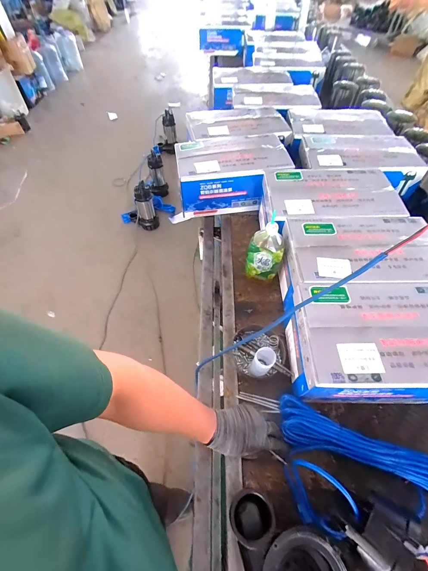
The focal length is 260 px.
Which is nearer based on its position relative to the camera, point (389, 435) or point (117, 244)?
point (389, 435)

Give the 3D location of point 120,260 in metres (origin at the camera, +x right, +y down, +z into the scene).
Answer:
(-0.799, -0.216, 2.255)

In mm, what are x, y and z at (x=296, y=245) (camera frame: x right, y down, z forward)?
(218, -106, 699)

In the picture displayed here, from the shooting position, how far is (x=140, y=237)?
2077mm

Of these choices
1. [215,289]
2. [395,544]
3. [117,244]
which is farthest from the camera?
[117,244]

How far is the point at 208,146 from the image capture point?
3.129 ft

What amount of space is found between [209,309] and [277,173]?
0.51 meters

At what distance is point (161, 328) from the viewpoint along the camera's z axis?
5.540 ft

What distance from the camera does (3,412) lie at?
173mm

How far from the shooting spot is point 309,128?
105.1 cm

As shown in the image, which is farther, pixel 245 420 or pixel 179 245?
pixel 179 245

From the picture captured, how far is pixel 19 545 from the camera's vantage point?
15.6 cm

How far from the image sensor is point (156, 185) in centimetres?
228.6

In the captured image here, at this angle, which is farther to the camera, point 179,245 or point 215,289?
point 179,245

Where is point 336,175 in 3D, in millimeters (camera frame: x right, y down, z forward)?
(402, -363, 863)

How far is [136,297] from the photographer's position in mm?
1856

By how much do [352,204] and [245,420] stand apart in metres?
0.67

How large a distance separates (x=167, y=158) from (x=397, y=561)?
2633 millimetres

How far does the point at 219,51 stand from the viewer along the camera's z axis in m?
1.77

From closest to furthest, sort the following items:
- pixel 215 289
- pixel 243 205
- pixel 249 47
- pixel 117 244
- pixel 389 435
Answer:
pixel 389 435
pixel 215 289
pixel 243 205
pixel 249 47
pixel 117 244

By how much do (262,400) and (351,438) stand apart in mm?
197

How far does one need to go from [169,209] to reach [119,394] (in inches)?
75.87

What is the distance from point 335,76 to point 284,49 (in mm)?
365
